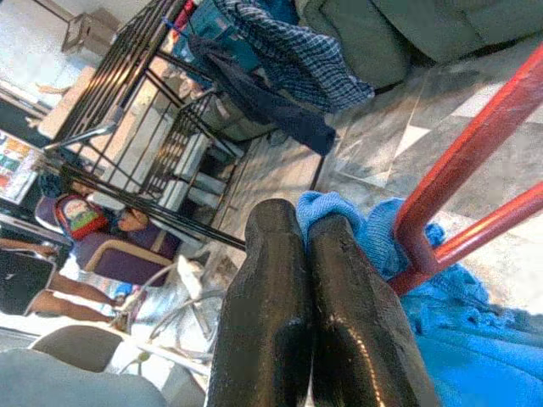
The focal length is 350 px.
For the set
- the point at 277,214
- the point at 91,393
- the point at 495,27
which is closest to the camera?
the point at 277,214

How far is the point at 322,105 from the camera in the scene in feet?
2.980

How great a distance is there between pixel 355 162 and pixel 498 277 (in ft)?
2.106

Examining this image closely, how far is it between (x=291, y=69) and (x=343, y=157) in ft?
1.910

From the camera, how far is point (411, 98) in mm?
1237

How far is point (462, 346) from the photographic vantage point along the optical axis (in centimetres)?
11.6

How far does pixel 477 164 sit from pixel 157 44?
766 mm

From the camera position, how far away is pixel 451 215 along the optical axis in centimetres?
92.6

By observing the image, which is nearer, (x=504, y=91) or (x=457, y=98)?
(x=504, y=91)

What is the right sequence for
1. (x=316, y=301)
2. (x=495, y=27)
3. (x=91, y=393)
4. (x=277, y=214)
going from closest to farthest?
(x=316, y=301)
(x=277, y=214)
(x=91, y=393)
(x=495, y=27)

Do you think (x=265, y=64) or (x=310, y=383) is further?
(x=265, y=64)

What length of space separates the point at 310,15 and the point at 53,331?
44.59 inches

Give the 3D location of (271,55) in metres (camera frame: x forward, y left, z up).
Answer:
(0.825, 0.006, 0.353)

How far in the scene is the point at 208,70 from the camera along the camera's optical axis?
0.798 metres

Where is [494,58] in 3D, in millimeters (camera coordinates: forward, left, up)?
(1059, -677, 446)

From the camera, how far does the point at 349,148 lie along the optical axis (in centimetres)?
135.6

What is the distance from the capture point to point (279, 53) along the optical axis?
81.4 centimetres

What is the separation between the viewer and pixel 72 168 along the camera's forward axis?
114.9cm

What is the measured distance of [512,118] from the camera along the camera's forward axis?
0.261ft

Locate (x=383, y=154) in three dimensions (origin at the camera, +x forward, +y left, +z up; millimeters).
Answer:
(1212, -382, 168)

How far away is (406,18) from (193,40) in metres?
0.661

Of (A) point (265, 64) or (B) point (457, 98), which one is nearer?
(A) point (265, 64)

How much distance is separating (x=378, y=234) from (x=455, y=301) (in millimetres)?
53
